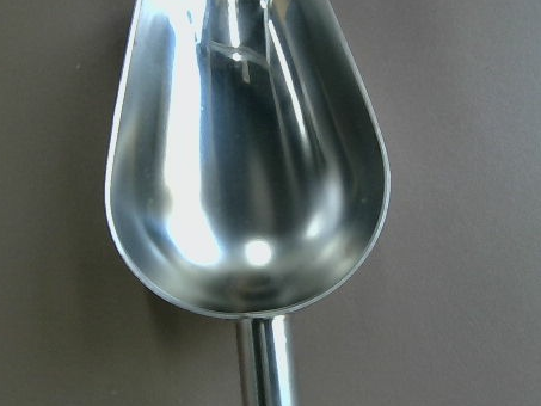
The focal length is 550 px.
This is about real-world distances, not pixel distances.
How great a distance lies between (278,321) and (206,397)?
5.9 cm

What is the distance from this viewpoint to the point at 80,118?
236mm

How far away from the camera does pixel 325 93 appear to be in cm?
20.6

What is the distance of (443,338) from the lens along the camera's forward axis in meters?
0.221

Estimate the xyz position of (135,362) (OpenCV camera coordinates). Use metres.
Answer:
(-0.054, 0.064, 0.224)

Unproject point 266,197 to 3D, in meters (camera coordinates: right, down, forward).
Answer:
(-0.001, -0.002, 0.205)

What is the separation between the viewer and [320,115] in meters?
0.206

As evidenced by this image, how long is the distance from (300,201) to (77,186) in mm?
97

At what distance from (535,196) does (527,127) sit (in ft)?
0.096

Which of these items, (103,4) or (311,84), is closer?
(311,84)

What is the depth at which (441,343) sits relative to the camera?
0.723ft

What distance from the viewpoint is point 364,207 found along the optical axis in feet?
0.621

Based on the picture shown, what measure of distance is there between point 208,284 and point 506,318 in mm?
121

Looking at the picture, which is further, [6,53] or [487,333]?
[6,53]

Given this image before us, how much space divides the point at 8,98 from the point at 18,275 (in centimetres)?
7.6

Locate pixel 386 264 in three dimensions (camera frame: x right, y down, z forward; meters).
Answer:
(0.047, 0.025, 0.225)

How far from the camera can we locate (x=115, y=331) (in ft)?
0.741

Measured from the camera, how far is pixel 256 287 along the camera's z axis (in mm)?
190

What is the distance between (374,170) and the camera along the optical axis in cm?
19.0

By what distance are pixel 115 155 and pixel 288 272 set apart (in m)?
0.074
